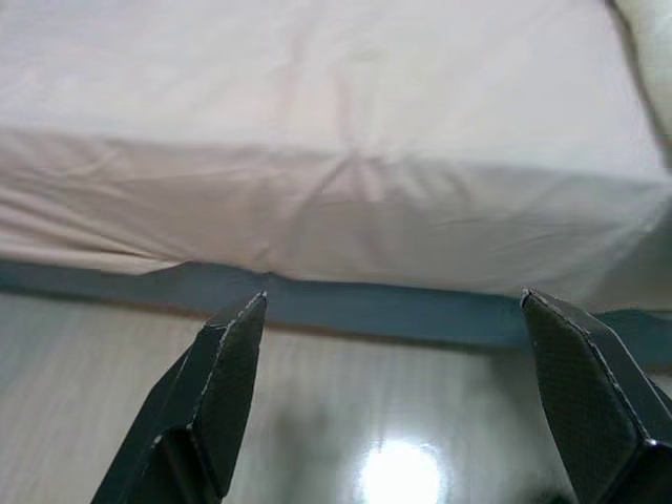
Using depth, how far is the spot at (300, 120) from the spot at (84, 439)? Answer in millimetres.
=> approx. 621 mm
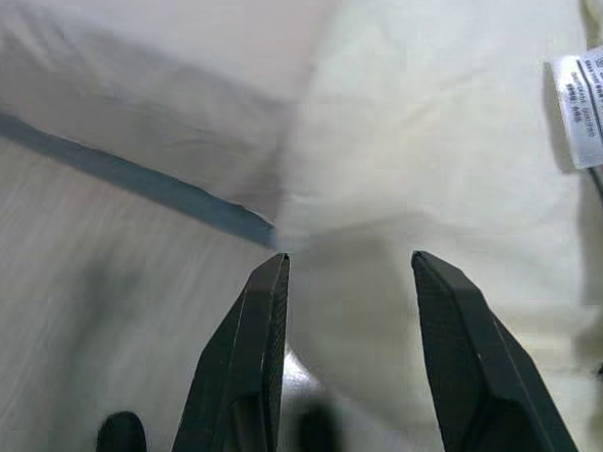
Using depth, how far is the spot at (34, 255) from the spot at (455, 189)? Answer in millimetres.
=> approx. 717 mm
